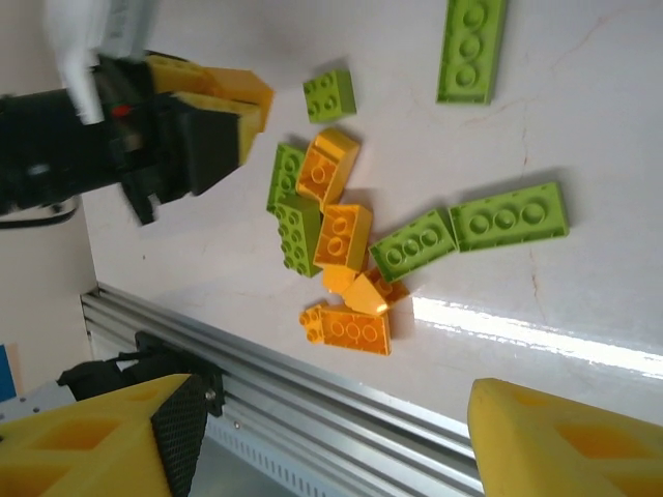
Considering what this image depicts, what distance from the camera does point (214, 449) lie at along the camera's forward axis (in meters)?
0.552

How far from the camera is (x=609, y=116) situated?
0.691 ft

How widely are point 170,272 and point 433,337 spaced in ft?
1.185

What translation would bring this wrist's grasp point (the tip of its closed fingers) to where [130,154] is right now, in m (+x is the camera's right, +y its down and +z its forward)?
(-0.107, -0.083, 0.121)

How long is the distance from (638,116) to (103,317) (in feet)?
2.489

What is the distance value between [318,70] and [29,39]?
604 mm

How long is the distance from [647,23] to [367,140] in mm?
168

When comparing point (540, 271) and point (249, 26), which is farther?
point (249, 26)

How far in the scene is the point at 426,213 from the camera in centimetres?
27.5

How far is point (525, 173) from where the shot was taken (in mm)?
241

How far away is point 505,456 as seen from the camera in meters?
0.075

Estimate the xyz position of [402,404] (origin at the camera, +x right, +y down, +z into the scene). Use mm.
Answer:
(61, 130, 338)

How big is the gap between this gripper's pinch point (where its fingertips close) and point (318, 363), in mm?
305

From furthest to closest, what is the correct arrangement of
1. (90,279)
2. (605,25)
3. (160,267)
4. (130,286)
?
(90,279)
(130,286)
(160,267)
(605,25)

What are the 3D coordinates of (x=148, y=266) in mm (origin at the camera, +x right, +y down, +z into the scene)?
(-250, 25, 561)

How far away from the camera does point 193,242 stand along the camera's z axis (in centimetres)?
47.8

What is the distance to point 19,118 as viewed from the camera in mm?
198

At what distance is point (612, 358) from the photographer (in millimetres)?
233

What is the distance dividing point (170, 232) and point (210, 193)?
0.348 ft

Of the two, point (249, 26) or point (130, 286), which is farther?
point (130, 286)

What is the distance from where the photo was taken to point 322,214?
331mm

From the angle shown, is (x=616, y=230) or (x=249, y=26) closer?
(x=616, y=230)

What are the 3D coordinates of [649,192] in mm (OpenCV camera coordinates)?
(164, -29, 207)

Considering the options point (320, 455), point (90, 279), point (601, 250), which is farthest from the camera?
point (90, 279)

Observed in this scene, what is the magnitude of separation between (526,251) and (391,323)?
0.393 ft

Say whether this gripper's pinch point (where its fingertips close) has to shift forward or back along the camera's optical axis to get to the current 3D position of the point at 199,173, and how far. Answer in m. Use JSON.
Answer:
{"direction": "forward", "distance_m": 0.150}

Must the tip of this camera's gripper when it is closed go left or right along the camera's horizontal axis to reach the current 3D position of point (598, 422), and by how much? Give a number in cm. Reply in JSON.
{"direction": "right", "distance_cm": 4.5}
